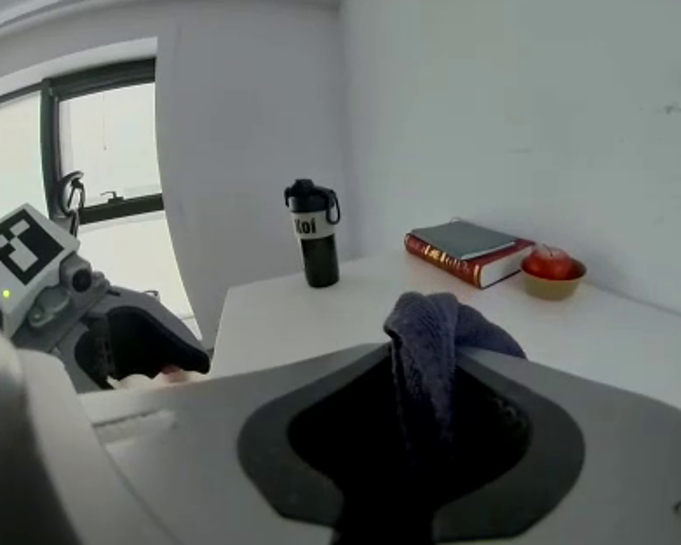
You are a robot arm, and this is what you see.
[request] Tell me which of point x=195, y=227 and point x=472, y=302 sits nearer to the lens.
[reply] It looks like point x=472, y=302 is nearer.
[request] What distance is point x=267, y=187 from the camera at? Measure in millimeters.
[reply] About 1518 mm from the camera.
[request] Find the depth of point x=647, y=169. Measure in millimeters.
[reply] The depth is 200 mm.
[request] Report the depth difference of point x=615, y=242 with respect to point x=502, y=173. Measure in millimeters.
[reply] I'd say -203 mm.
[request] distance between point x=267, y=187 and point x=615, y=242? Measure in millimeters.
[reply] I'd say 1588 mm.
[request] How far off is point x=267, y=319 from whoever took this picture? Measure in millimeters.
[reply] Roughly 488 mm from the viewpoint.
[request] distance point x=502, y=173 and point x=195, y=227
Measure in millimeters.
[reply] roughly 1558 mm
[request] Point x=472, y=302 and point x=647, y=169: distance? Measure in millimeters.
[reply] roughly 369 mm
